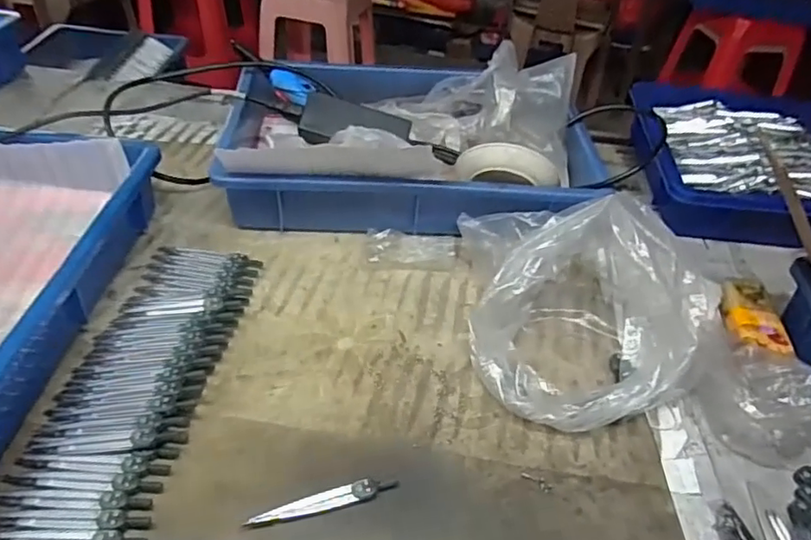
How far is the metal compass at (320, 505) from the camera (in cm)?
44.3
